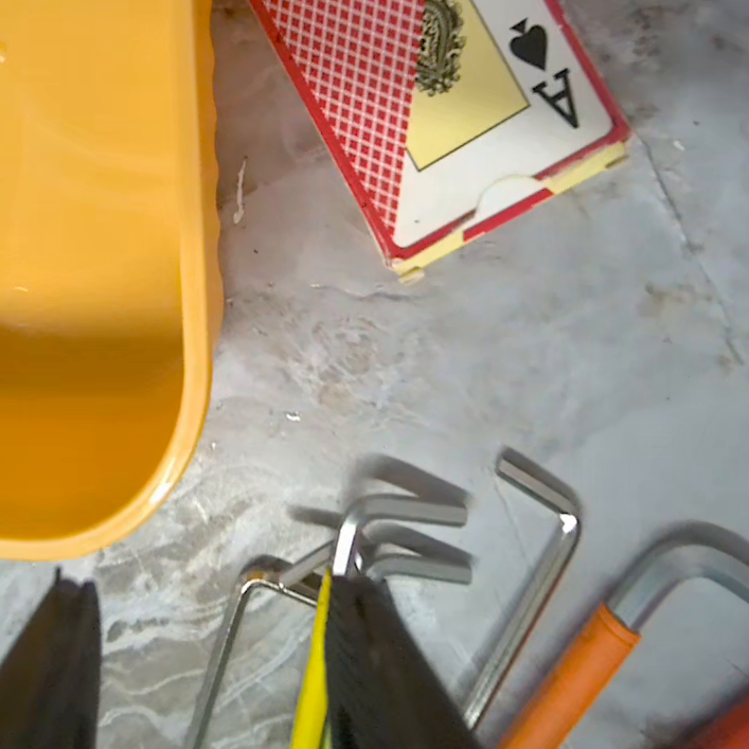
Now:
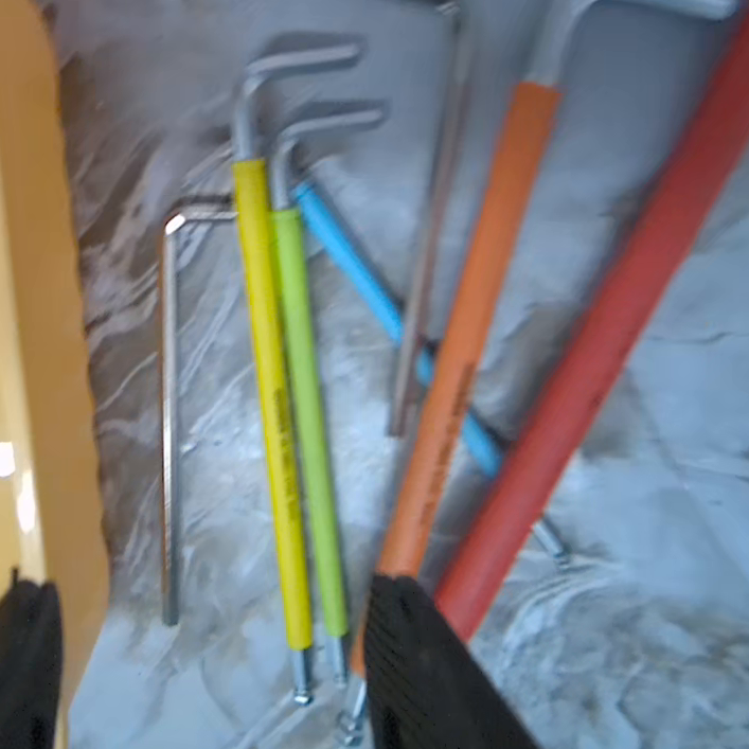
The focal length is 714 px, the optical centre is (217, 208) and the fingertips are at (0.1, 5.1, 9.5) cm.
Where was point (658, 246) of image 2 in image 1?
out of view
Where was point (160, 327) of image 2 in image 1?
[211, 652]
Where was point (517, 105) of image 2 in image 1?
[598, 622]
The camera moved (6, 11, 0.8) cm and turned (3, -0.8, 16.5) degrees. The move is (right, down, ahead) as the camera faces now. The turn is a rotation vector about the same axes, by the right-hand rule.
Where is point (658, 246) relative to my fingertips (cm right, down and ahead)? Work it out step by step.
In image 1: out of view, so can't triangulate
Depth ≈ 17.7 cm
Right of the camera = (x - centre x) × depth / focal length = (658 - 217) × 17.7 / 714 = 10.9 cm
Down from the camera = (y - centre y) × depth / focal length = (246 - 208) × 17.7 / 714 = 0.9 cm
Offset = (right, down, depth) - fingertips = (10.9, 0.9, 17.7) - (0.1, 5.1, 9.5) = (10.8, -4.2, 8.2) cm
Between the fingers? no
